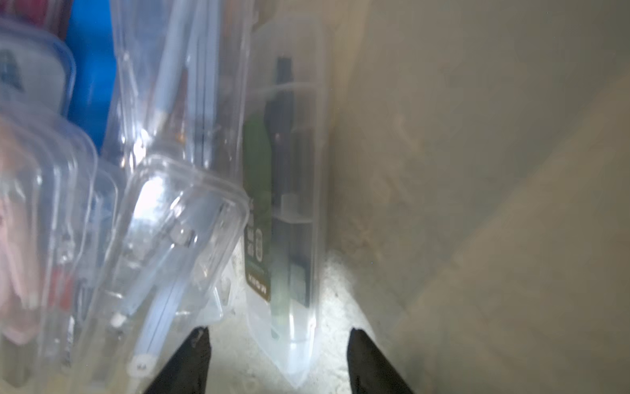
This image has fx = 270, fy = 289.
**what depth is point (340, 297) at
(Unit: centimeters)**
The camera is 11.8 centimeters from point (340, 297).

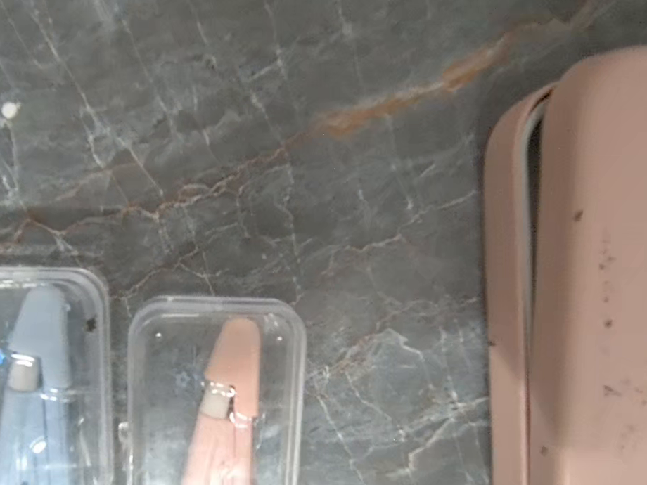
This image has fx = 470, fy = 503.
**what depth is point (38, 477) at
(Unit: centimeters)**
The camera is 11.2 centimeters from point (38, 477).

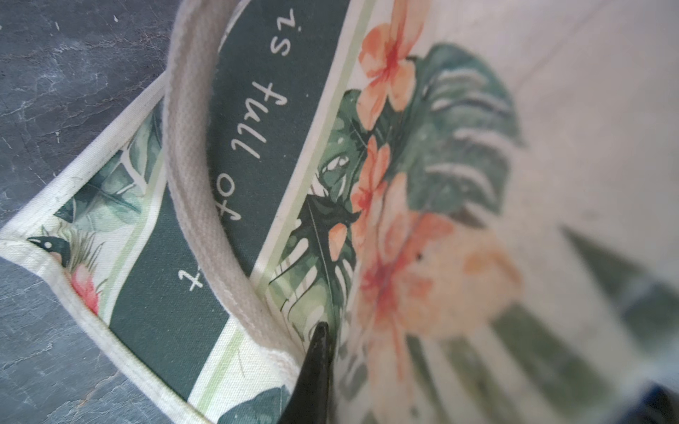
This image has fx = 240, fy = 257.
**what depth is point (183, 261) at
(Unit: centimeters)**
The camera is 13.6 centimeters from point (183, 261).

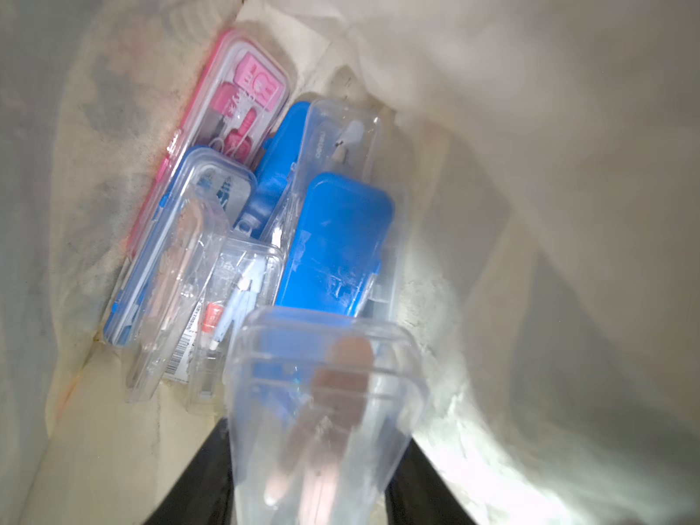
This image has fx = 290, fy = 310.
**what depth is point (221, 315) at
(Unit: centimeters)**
The camera is 19.5 centimeters from point (221, 315).

